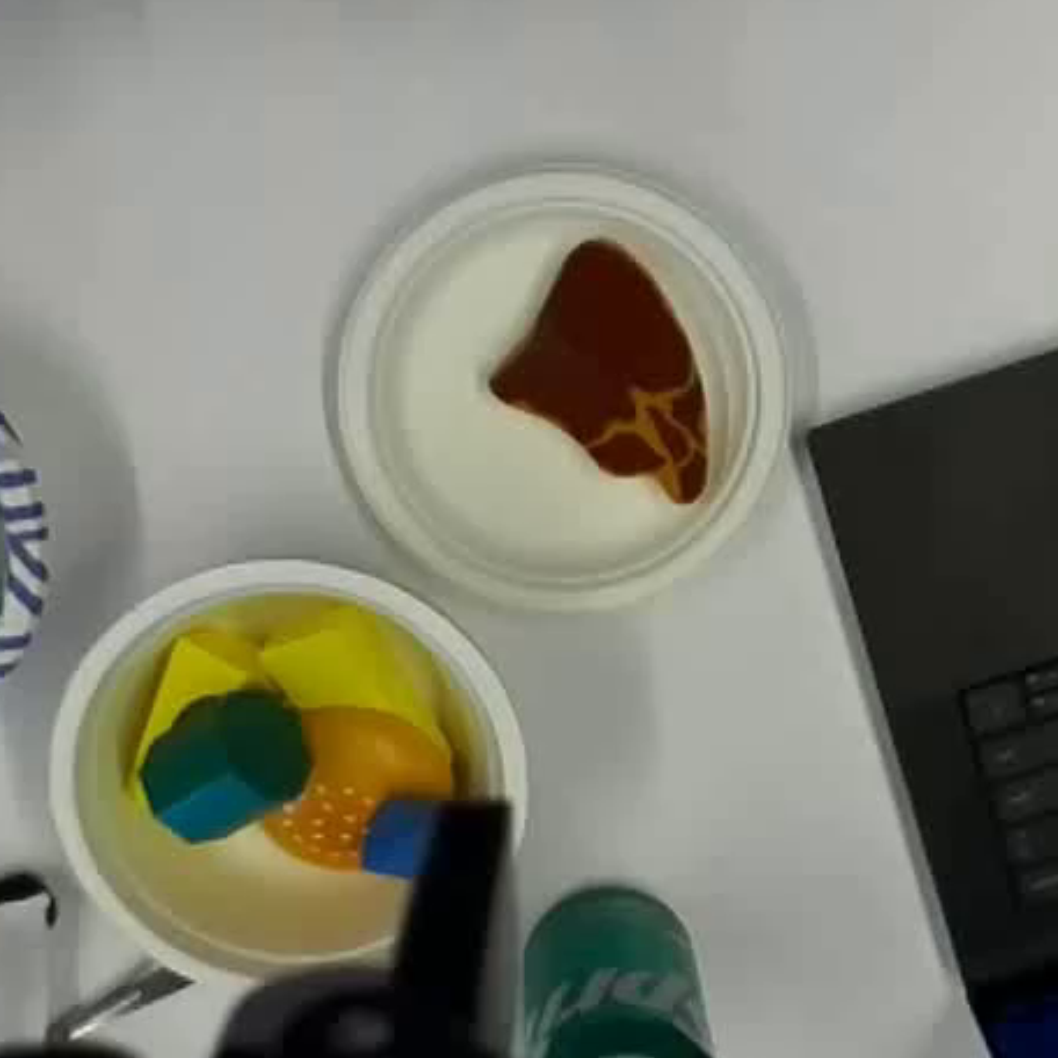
If the image centre were the origin and the x-axis pointed right, would the white bowl at (149, 906)'s x value be positive or negative?
a. positive
b. negative
b
If you read the photo like a line of English text, does the white bowl at (149, 906) come after or before the middle?
a. after
b. before
b
